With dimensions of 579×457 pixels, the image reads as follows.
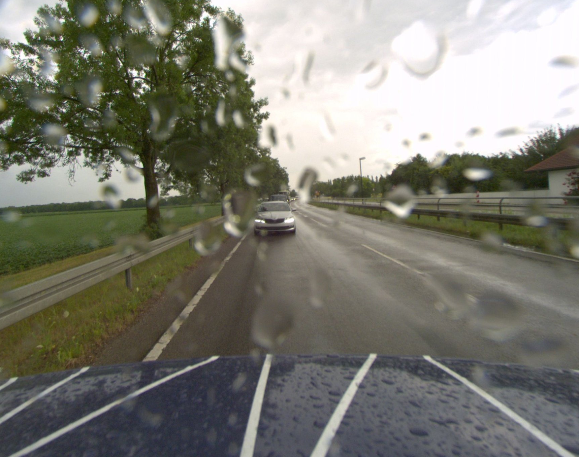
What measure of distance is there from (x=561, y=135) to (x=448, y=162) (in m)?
13.5

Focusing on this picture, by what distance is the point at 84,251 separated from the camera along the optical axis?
58.7ft

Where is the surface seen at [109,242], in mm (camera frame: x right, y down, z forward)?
(-12992, 976, 21425)

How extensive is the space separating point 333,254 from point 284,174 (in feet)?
220

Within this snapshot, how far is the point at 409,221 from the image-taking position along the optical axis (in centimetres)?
1681

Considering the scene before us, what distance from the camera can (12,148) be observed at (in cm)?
1076

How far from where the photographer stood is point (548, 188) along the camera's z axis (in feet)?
84.8

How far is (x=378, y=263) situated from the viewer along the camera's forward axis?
7614 millimetres

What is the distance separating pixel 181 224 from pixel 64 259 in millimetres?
21810

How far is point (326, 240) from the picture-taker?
1172 cm

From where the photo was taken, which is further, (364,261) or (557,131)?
(557,131)

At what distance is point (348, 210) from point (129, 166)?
2188cm

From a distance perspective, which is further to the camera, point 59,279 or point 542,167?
point 542,167

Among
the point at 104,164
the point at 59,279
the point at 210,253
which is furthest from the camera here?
the point at 104,164

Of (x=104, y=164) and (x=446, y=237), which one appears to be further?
(x=104, y=164)

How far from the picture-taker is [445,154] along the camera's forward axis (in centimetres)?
4491

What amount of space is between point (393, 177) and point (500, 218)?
4227 centimetres

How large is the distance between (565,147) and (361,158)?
17.4m

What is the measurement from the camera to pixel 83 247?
60.8ft

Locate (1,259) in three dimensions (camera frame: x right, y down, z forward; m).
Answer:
(-15.16, 1.62, 15.36)

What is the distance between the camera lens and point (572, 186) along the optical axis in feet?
77.5

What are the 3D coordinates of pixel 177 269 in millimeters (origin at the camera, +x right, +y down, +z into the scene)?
(-2601, 919, 6996)

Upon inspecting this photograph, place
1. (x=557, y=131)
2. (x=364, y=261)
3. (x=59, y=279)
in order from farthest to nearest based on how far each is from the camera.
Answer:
1. (x=557, y=131)
2. (x=59, y=279)
3. (x=364, y=261)
